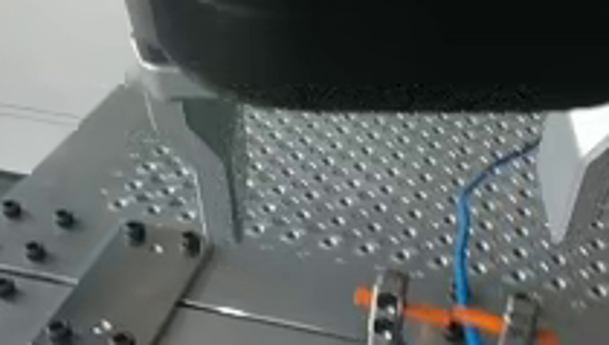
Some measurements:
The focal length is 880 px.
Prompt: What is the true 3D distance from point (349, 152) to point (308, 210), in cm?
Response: 7.1 centimeters

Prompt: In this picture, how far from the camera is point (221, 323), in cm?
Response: 41.1 centimeters

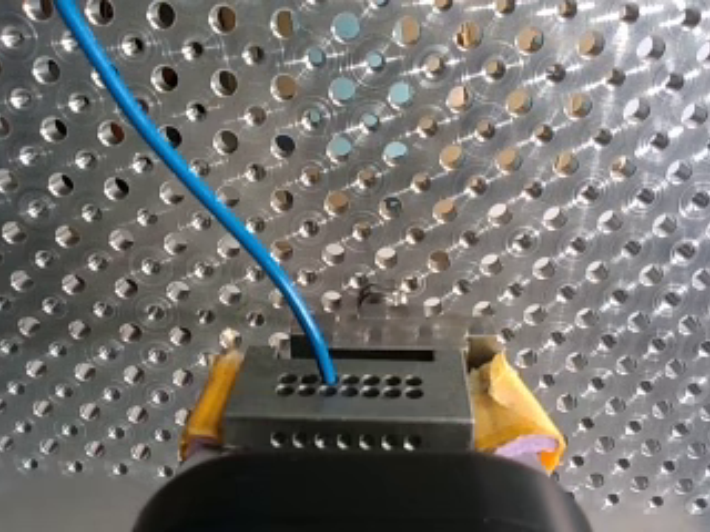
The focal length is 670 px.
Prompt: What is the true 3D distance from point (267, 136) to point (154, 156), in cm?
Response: 4.1 centimeters

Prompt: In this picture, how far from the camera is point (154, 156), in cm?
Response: 23.9 centimeters

